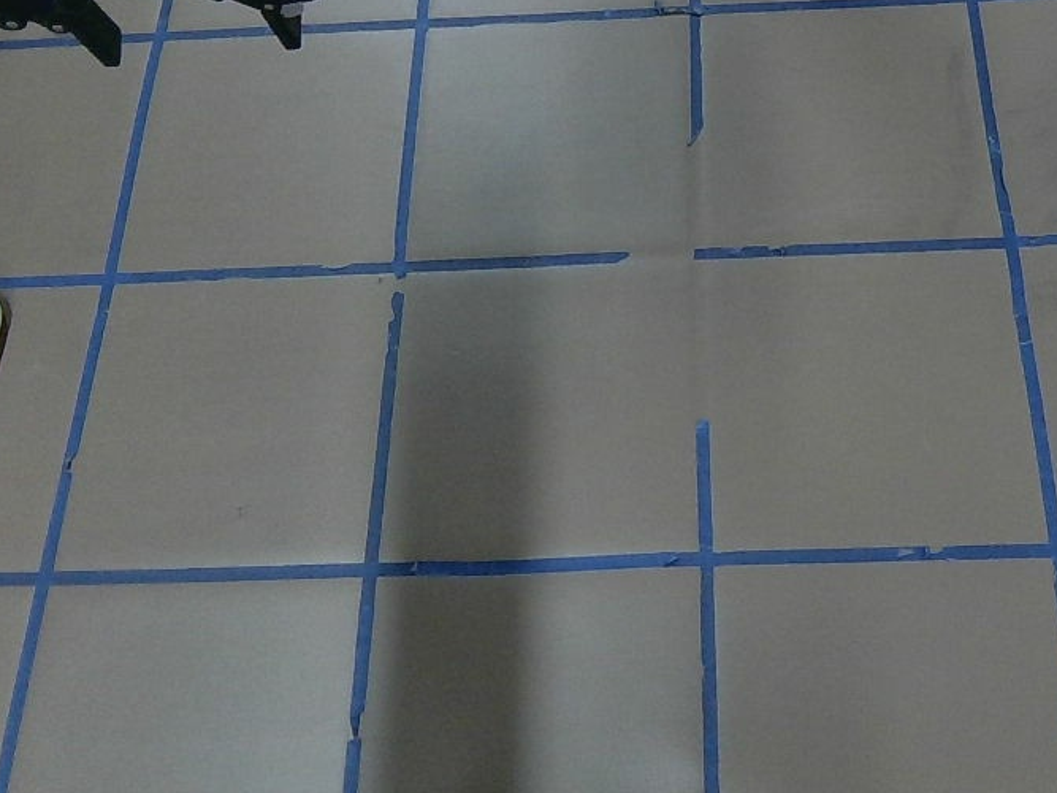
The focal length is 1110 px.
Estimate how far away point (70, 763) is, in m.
0.754
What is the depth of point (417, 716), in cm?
75.2
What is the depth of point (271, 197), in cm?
93.0
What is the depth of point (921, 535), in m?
0.786
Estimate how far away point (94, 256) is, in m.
0.913
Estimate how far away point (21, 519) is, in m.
0.827
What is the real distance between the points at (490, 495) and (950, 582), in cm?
33.3
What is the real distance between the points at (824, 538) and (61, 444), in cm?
58.1
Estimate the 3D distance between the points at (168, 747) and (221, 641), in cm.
7.3
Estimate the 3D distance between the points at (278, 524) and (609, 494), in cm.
24.4
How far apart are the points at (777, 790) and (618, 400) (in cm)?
28.8
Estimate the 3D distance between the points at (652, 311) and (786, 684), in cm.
28.9
